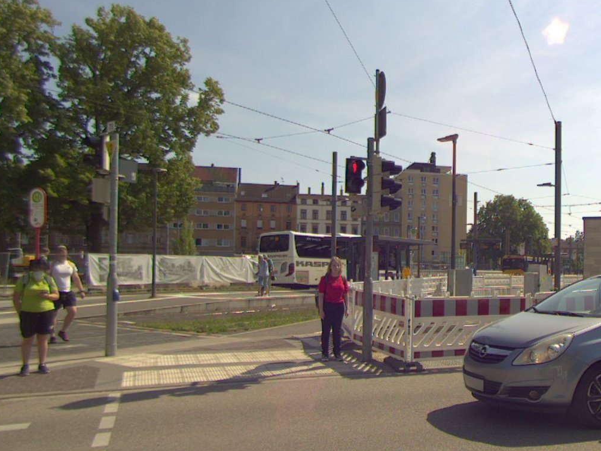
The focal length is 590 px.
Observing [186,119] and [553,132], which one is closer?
[553,132]

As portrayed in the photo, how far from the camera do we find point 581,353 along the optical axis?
198 inches

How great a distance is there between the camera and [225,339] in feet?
37.1

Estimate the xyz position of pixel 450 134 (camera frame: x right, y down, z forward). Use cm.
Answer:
(387, -226, 1494)

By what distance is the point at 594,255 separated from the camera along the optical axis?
52.3ft

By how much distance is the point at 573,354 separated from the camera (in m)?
5.05

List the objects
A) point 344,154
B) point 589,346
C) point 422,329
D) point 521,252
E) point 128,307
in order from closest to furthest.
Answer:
point 589,346 → point 344,154 → point 422,329 → point 128,307 → point 521,252

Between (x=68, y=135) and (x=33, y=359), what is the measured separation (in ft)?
147

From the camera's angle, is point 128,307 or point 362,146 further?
point 128,307

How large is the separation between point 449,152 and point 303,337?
647cm

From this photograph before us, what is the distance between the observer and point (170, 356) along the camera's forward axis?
9.47m

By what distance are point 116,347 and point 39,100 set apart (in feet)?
119

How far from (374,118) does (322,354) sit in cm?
379

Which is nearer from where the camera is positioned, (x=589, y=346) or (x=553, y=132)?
(x=589, y=346)

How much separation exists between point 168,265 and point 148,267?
4.18 feet

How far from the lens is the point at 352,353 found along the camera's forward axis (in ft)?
31.7

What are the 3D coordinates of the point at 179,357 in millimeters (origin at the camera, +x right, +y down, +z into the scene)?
(-1774, 1925, 9288)

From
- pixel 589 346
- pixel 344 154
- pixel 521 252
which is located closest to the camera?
pixel 589 346

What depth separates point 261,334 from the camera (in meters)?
12.1

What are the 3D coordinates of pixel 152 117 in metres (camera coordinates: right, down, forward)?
(-10.73, -7.70, 47.36)

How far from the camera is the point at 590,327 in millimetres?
5189

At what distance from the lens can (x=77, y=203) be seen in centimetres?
4804

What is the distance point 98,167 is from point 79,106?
4221 cm
